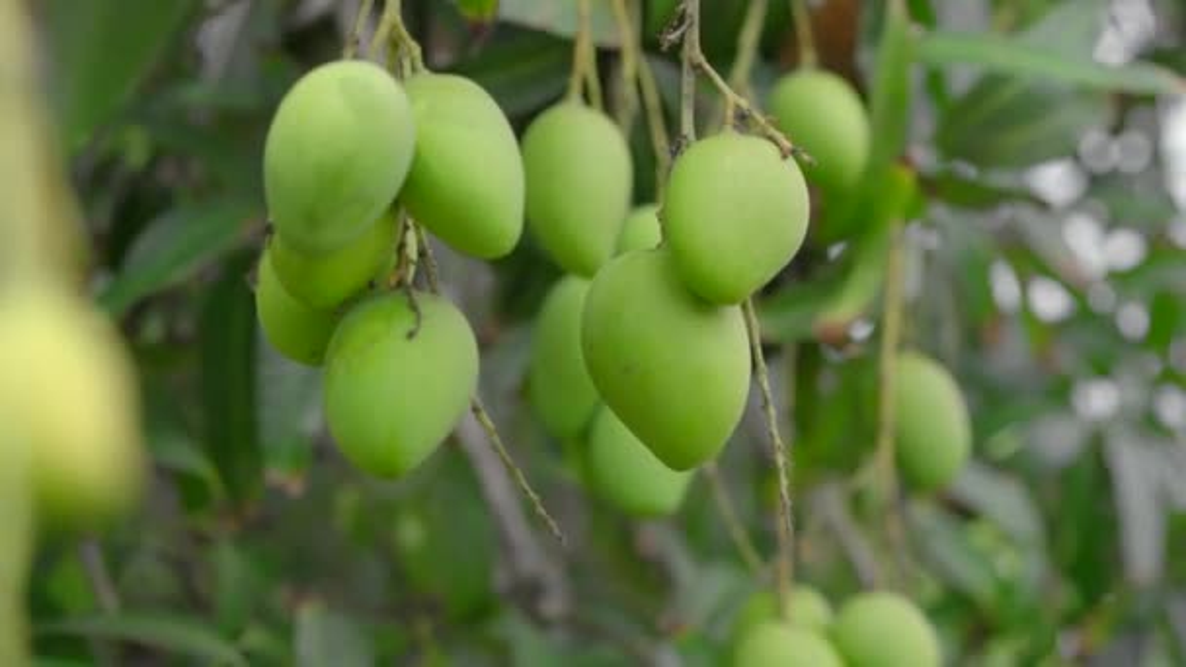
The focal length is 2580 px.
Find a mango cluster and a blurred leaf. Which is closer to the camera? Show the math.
Mango cluster: at (357, 244), depth ≈ 85.3 cm
Blurred leaf: at (1044, 63), depth ≈ 129.5 cm
Compare the depths: 85.3 < 129.5
Answer: mango cluster
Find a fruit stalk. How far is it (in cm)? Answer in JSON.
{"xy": [482, 410], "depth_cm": 86.9}
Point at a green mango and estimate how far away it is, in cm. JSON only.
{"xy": [666, 357], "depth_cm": 84.2}
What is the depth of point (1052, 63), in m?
1.29
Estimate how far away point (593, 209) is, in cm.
97.6
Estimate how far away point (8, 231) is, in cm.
55.7
